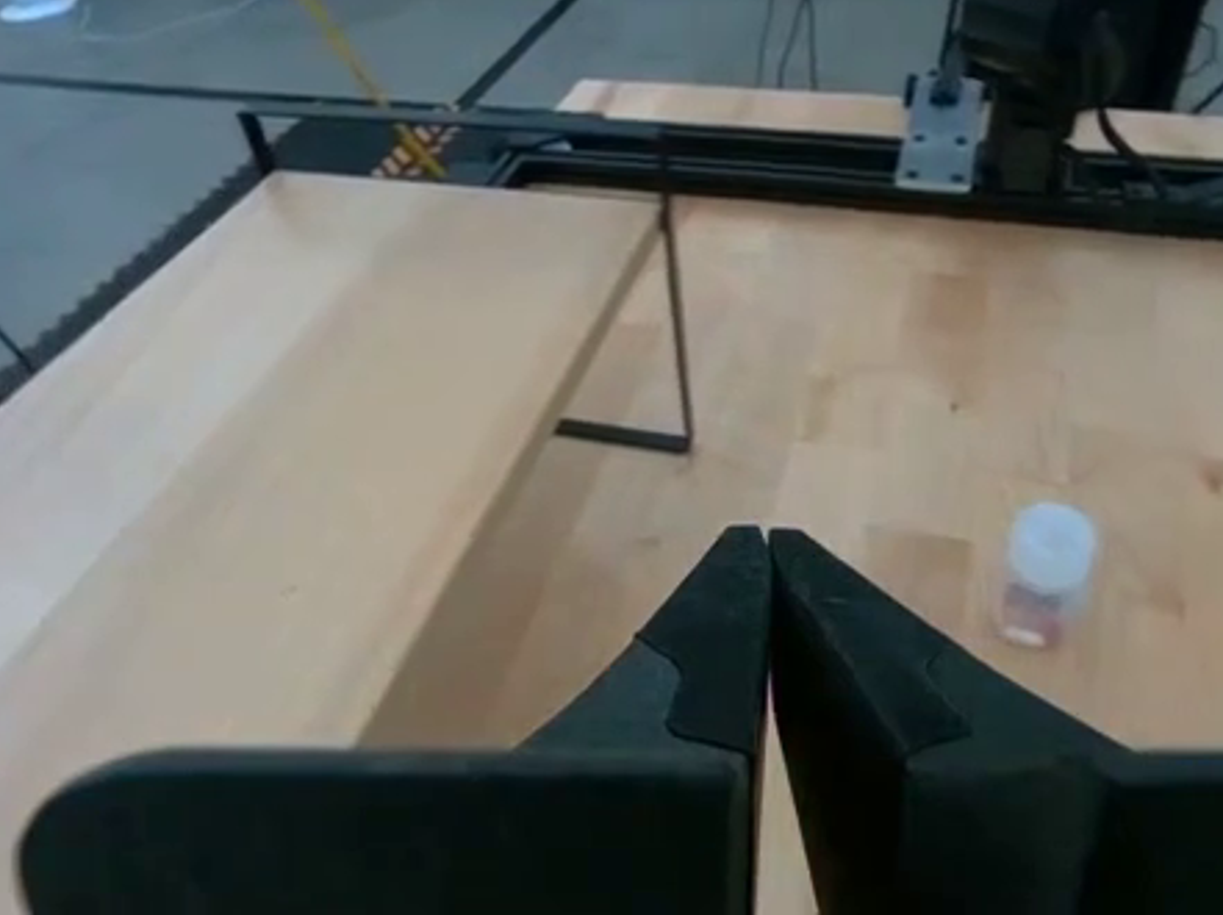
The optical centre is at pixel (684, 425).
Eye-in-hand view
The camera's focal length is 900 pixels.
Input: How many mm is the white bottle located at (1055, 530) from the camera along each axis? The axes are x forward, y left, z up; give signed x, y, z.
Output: (351, -145, -42)
